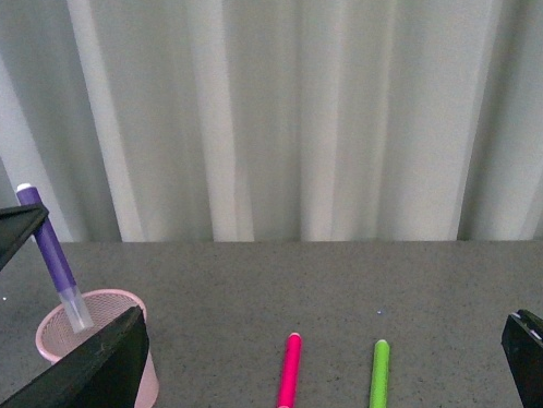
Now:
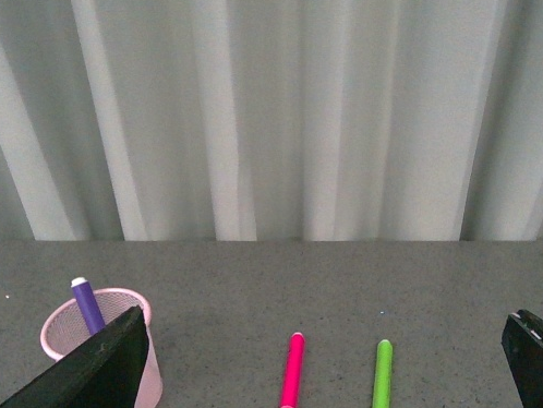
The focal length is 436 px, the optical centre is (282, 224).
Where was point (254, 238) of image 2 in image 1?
[251, 239]
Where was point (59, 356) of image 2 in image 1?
[56, 357]
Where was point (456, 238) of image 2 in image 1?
[453, 238]
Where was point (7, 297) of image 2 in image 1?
[3, 299]
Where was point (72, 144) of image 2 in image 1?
[69, 146]
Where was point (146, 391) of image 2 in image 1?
[144, 391]
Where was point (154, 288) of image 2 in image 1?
[151, 289]
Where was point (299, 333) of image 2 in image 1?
[296, 333]
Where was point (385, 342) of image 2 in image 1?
[382, 342]
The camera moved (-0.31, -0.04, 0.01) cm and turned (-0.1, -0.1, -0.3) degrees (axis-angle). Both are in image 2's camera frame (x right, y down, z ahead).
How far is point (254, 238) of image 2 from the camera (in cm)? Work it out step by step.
Match in image 1: (251, 239)
Lens distortion: small
Without the rotation = (251, 239) rotated by (0.1, 0.1, 0.3) degrees = (252, 238)
Shift in x = 252 - 254 = -2 px, too small to triangulate
Depth: about 68.8 cm
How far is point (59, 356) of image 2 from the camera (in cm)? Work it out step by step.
Match in image 1: (56, 357)
Lens distortion: small
Without the rotation = (56, 357) rotated by (0.1, 0.1, 0.3) degrees = (56, 355)
Shift in x = 56 - 59 = -3 px, too small to triangulate
Depth: about 33.4 cm
